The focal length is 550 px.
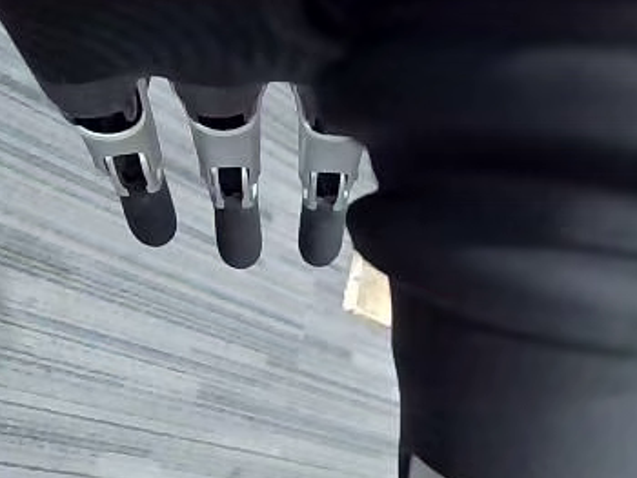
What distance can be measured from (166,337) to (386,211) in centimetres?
63.3

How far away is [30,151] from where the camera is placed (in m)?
0.61

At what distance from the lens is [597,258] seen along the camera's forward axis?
57 millimetres

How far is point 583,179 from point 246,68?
1.92 inches

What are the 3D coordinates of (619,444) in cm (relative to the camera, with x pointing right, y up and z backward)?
(3.7, -2.5, -6.3)

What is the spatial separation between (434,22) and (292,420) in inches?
28.96

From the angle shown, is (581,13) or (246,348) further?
(246,348)

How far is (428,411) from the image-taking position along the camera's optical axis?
2.73 inches

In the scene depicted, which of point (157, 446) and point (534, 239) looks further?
point (157, 446)

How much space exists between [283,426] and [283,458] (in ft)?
0.15

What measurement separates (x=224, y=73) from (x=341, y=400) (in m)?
0.75

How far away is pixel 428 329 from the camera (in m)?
0.07

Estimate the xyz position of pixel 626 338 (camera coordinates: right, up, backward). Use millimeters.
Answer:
(33, -11, -57)

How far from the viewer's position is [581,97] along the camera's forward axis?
54mm

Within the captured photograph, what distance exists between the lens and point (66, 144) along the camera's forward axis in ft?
2.09

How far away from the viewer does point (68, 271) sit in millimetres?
612

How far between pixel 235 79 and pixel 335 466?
0.77 m

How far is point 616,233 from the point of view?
0.185ft

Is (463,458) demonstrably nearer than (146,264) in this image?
Yes

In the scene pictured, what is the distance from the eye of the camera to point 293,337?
764 mm

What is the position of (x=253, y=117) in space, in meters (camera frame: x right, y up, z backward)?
(-0.016, 0.030, -0.146)
